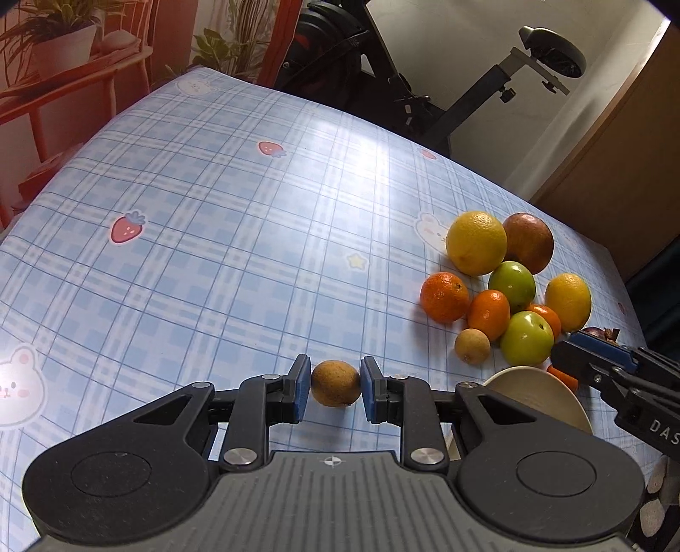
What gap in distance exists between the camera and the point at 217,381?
166 mm

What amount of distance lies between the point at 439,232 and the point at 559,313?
16.0cm

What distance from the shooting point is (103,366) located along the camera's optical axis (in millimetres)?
144

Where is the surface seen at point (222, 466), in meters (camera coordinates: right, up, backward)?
(-0.025, -0.038, -0.057)

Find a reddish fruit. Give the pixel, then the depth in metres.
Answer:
(529, 242), 0.285 metres

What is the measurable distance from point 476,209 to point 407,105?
1.765ft

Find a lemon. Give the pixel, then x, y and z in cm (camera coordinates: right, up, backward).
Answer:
(568,296), at (24.0, -0.7, -27.2)

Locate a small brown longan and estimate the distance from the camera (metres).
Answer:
(335,382), 0.141 metres

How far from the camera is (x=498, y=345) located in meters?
0.25

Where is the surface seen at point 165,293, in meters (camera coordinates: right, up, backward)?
(-0.110, -0.003, -0.181)

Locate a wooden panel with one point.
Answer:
[616, 169]

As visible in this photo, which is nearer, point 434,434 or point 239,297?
point 434,434

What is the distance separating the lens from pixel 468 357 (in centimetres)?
22.2

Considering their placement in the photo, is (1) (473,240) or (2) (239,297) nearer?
(2) (239,297)

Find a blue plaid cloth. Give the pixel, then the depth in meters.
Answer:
(212, 254), 0.207 meters

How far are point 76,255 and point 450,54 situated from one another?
141.2 centimetres

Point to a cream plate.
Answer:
(537, 397)

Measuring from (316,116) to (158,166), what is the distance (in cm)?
21.5

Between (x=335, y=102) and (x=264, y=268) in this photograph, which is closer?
(x=264, y=268)

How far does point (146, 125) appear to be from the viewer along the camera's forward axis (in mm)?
250

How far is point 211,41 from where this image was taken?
1.908 feet

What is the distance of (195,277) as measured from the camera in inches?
7.64

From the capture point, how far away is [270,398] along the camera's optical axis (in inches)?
3.91
